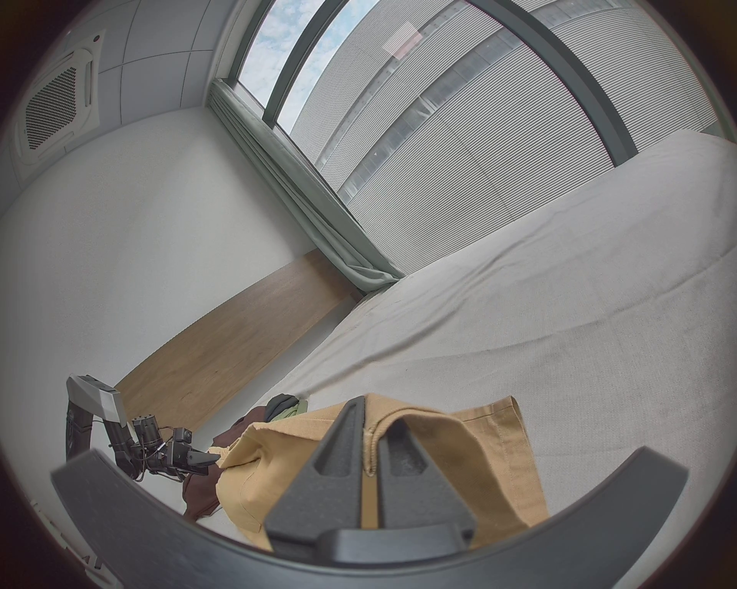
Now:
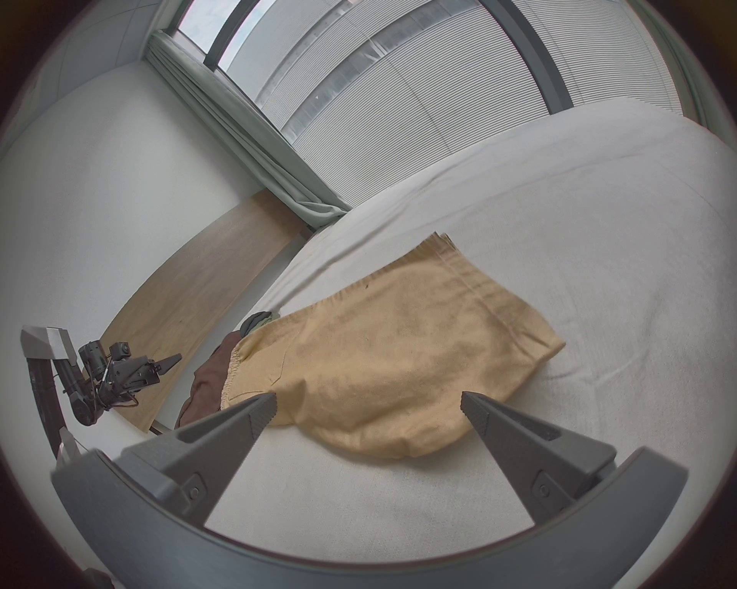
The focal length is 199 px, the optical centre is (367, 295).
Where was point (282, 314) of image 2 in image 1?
[310, 406]
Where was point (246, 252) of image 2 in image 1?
[292, 312]
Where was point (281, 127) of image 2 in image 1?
[336, 188]
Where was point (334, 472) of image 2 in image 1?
out of view
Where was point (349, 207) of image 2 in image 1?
[401, 274]
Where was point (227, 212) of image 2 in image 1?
[279, 269]
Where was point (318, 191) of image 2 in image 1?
[370, 256]
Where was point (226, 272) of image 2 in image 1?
[270, 330]
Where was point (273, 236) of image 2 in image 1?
[322, 298]
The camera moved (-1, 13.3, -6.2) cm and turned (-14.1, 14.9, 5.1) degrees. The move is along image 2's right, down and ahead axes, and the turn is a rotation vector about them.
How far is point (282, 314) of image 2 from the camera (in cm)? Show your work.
Same point in image 1: (310, 406)
Lens distortion: too large to triangulate
Depth ≈ 52.9 cm
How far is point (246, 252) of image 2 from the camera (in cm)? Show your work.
Same point in image 1: (292, 312)
Lens distortion: too large to triangulate
Depth ≈ 99.2 cm
